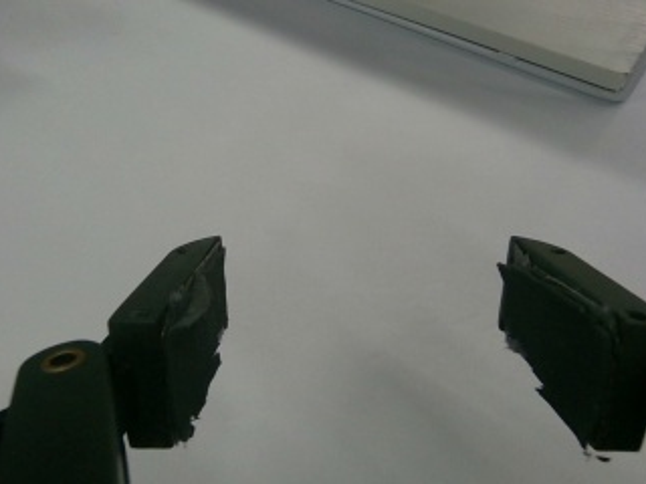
> What's the camera depth reading for pixel <457, 436> in cm?
14
> Now determine: pixel <105, 95> or pixel <568, 122>, which is farther from the camera?
pixel <105, 95>
> What is the true 3D distance from pixel <99, 232> to pixel <105, 95> in cm?
10
> depth from camera for pixel <483, 21>
(in cm)
23
> Depth ordering question: pixel <146, 71> in front of pixel <99, 232> relative to the camera?
No.
> Find out if pixel <424, 95> is farther than 12 cm from the camera
Yes.
> Using depth, how far is pixel <146, 71> from pixel <424, 95> in cm?
16
> Determine the distance from pixel <483, 21> to pixel <457, 436>. (in cm)
21
